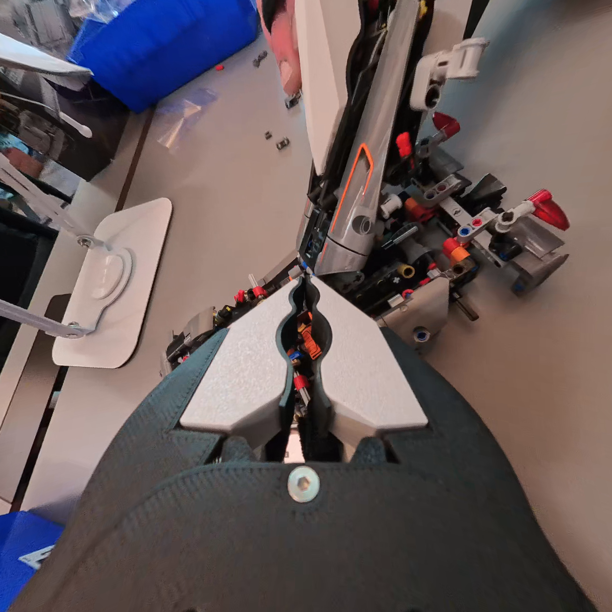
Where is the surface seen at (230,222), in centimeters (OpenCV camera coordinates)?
(-8.3, -9.2, 28.3)

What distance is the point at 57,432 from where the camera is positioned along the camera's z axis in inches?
11.54

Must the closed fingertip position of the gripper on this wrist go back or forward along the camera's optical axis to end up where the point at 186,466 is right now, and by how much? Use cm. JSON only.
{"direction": "back", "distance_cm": 9.6}

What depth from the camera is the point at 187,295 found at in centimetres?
27.6

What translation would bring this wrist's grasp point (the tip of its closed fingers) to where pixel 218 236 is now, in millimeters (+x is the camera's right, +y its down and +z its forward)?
(-97, -62, 133)

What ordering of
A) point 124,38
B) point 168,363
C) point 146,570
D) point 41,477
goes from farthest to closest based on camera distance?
1. point 124,38
2. point 41,477
3. point 168,363
4. point 146,570

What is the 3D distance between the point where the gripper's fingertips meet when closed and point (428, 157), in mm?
117

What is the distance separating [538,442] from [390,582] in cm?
14.7

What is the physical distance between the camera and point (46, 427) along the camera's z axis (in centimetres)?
31.5

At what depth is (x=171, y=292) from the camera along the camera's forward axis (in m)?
0.288

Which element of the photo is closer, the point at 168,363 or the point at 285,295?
the point at 285,295

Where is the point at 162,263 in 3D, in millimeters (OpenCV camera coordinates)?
(-174, -52, 312)

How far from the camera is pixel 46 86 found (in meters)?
0.381

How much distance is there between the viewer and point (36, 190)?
0.286m

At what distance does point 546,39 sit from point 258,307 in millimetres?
306

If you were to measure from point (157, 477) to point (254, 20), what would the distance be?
0.534 m

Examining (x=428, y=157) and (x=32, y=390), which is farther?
(x=32, y=390)

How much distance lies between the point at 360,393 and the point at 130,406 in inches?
11.02

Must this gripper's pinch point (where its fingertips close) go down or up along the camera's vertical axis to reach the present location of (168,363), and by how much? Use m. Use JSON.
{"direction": "down", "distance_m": 0.061}

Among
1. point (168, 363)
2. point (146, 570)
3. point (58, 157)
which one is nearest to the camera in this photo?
point (146, 570)

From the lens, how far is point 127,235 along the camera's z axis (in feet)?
1.164

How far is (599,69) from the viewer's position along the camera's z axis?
0.580ft

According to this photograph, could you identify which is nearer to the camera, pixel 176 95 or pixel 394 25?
pixel 394 25

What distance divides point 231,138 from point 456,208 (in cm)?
29.9

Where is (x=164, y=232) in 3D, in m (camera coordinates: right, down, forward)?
(-0.178, -0.093, 0.322)

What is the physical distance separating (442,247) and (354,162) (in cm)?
9.8

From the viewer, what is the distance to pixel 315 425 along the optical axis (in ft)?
0.510
